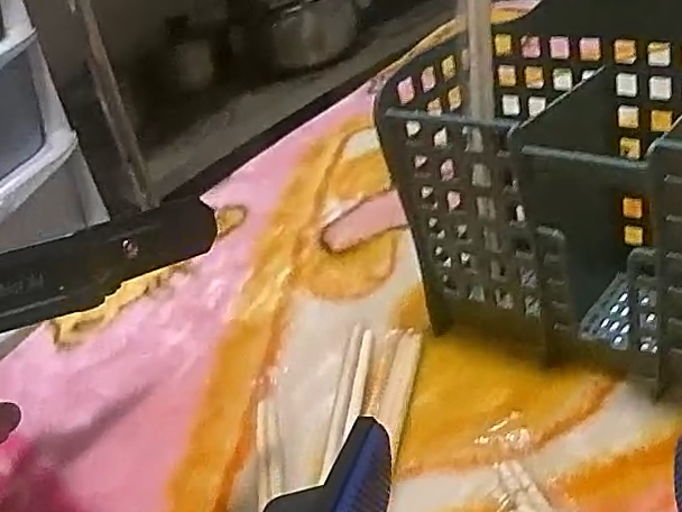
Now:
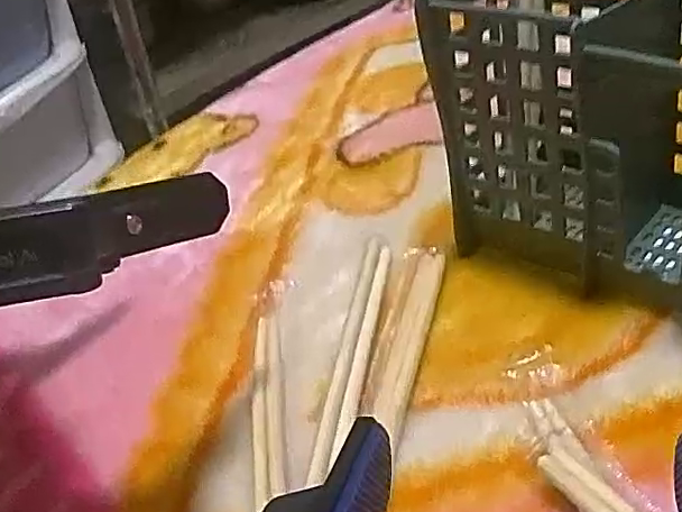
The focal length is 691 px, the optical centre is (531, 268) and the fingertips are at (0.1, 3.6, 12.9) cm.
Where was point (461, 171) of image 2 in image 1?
[429, 259]
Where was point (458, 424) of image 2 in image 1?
[437, 488]
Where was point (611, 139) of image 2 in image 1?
[556, 226]
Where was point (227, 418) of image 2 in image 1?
[235, 493]
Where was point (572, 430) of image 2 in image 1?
[537, 486]
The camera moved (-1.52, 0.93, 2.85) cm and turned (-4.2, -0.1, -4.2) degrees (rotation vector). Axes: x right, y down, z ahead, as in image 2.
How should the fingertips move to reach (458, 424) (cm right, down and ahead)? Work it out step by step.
Same point in image 1: (437, 488)
Lens distortion: too large to triangulate
Depth ≈ 21.9 cm
Right of the camera ≈ -2.4 cm
Down from the camera ≈ 5.1 cm
From the fingertips = (right, down, depth) - fingertips = (-2.4, 5.1, 21.9) - (0.1, 3.6, 12.9) = (-2.5, 1.5, 9.0) cm
Would the fingertips close on that exact spot? no
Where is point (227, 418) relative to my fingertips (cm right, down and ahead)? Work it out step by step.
Same point in image 1: (235, 493)
Lens distortion: too large to triangulate
Depth ≈ 22.6 cm
Right of the camera ≈ -10.9 cm
Down from the camera ≈ 5.4 cm
From the fingertips = (right, down, depth) - fingertips = (-10.9, 5.4, 22.6) - (0.1, 3.6, 12.9) = (-11.0, 1.8, 9.7) cm
Would the fingertips close on that exact spot? no
